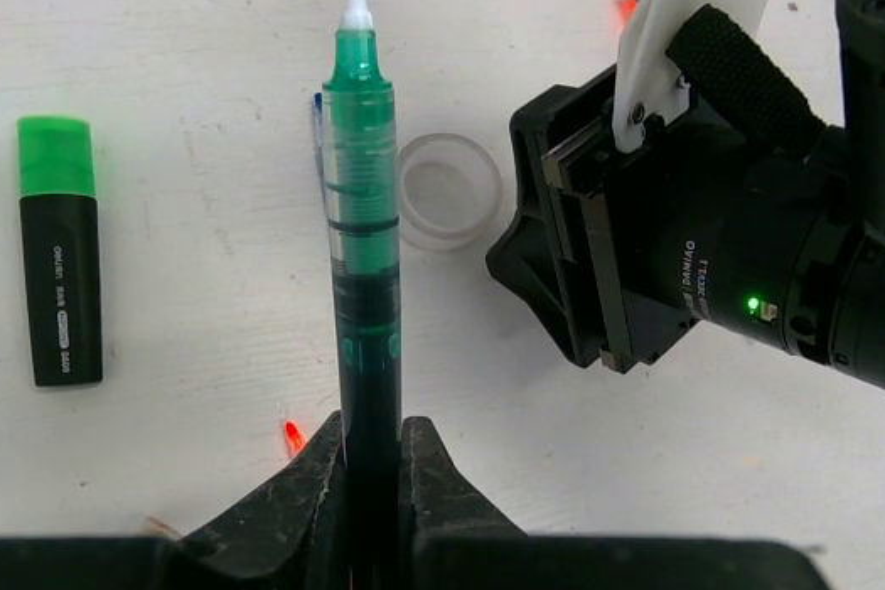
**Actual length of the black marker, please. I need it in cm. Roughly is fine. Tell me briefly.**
My estimate is 10 cm.

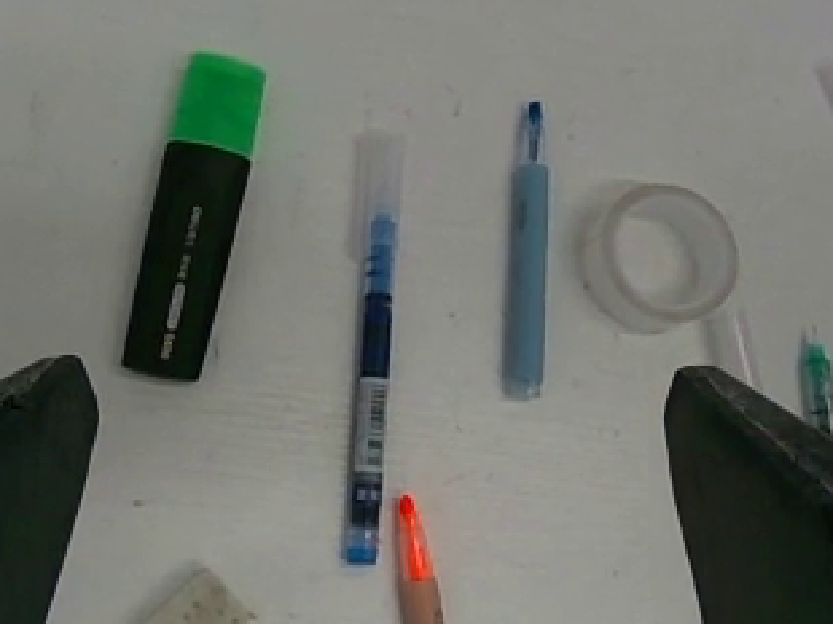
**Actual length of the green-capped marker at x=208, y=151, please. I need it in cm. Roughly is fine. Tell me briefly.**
My estimate is 10 cm.

